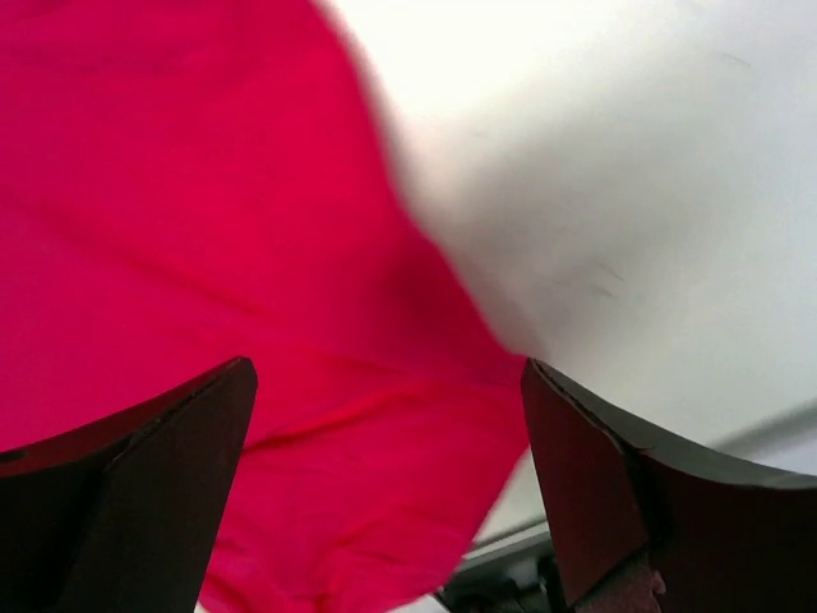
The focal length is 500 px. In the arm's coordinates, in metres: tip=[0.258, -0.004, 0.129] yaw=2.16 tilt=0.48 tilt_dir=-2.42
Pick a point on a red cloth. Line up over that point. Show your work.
Red cloth: pixel (199, 211)
Where the gripper would land: (413, 257)
Gap right in the picture ~ -0.106 m
Gap up in the picture ~ 0.023 m
Picture right, in the arm's axes = (cos(yaw), sin(yaw)) = (cos(2.16), sin(2.16)) = (-0.556, 0.831)
Picture up, in the arm's axes = (-sin(yaw), cos(yaw)) = (-0.831, -0.556)
Move = gap right * picture right + gap up * picture up = -0.106 * (-0.556, 0.831) + 0.023 * (-0.831, -0.556) = (0.040, -0.101) m
Target = tip + move = (0.258, -0.004) + (0.040, -0.101) = (0.298, -0.105) m
Length of the move = sqrt(0.040**2 + (-0.101)**2) = 0.109 m
Lined up before the move (within 0.02 m)? 0.109 >= 0.02, so no
